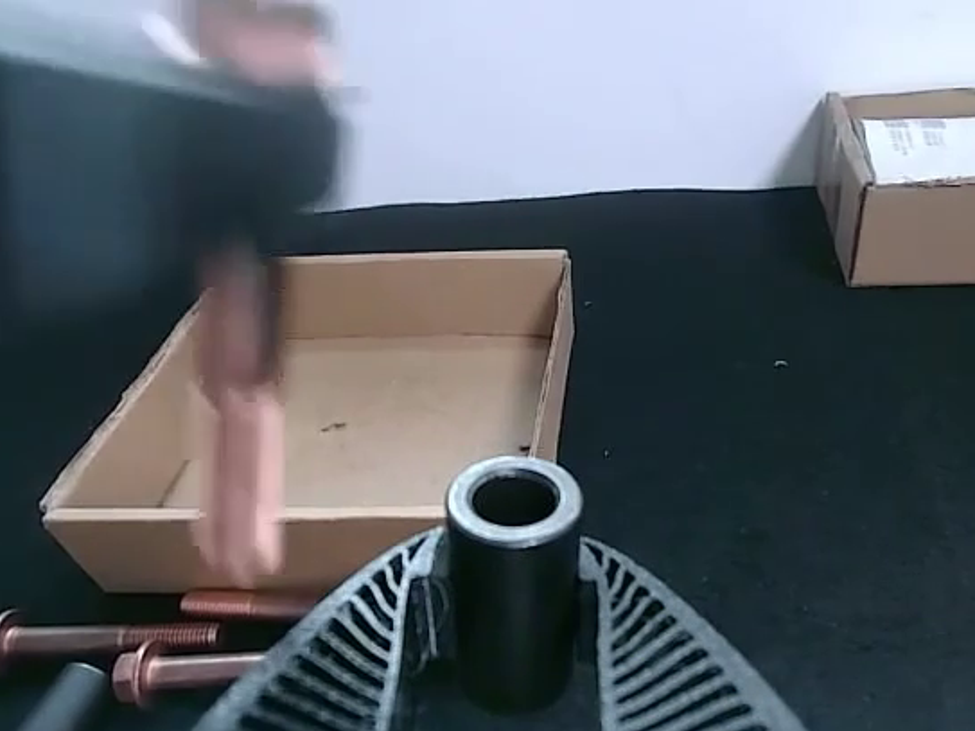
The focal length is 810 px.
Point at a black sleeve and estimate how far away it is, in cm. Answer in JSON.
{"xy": [512, 579], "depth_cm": 11.2}
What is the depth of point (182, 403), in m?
0.337
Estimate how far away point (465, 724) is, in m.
0.240
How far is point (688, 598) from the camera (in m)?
0.263
